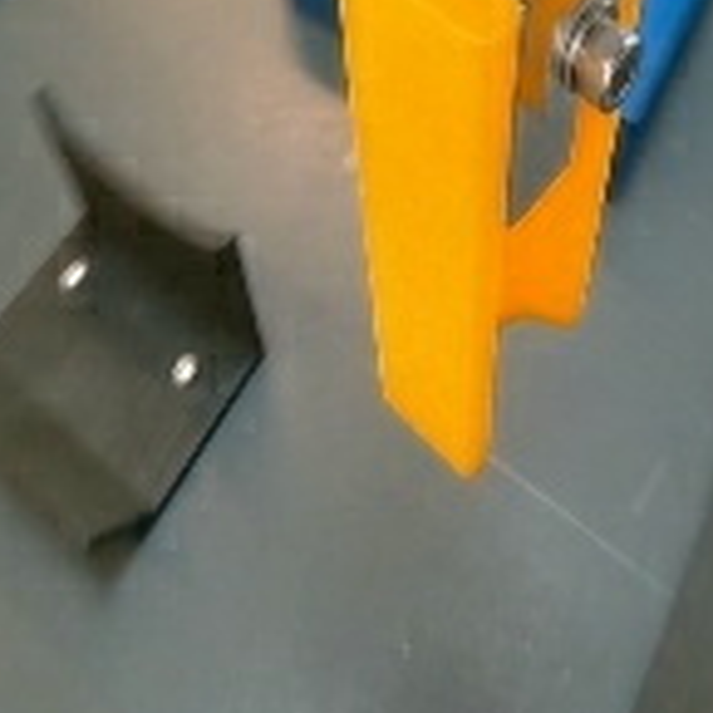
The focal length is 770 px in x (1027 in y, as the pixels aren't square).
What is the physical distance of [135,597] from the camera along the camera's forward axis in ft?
1.147

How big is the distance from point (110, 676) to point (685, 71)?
0.395 meters

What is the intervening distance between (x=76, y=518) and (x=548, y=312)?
22.4 centimetres

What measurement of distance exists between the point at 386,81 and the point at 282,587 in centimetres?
25.2

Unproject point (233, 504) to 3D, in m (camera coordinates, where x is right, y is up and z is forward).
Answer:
(-0.055, -0.050, 0.362)

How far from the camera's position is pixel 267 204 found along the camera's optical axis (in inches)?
16.80

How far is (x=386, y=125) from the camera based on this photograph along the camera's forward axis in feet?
0.419

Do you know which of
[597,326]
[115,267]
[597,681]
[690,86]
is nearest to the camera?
[597,681]

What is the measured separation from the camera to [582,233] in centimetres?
16.4

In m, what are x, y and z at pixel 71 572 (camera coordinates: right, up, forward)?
(-0.124, -0.070, 0.356)

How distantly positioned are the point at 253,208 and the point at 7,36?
0.641ft

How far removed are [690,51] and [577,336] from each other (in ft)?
0.588

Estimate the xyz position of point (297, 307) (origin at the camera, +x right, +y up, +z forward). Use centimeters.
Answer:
(-2.9, 2.0, 40.0)

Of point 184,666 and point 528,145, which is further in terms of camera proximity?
point 184,666

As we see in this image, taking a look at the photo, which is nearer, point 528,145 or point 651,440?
point 528,145

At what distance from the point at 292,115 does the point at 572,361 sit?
0.641 ft

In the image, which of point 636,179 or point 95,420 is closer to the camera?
point 95,420

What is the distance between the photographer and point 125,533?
1.184ft

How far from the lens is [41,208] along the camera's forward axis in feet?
1.428

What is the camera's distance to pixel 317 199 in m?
0.425

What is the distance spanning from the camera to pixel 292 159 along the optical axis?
437 mm

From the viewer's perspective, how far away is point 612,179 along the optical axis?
407 millimetres

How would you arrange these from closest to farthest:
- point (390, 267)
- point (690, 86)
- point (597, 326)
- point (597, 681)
point (390, 267) < point (597, 681) < point (597, 326) < point (690, 86)
